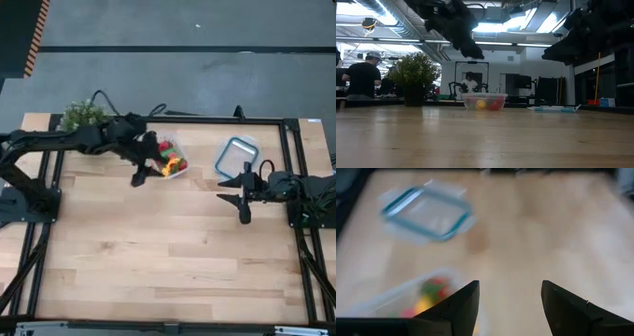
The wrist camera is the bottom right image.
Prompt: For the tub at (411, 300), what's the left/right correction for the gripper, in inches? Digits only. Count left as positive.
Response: 5.9

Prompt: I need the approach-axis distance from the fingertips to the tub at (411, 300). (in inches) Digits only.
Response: 4.9

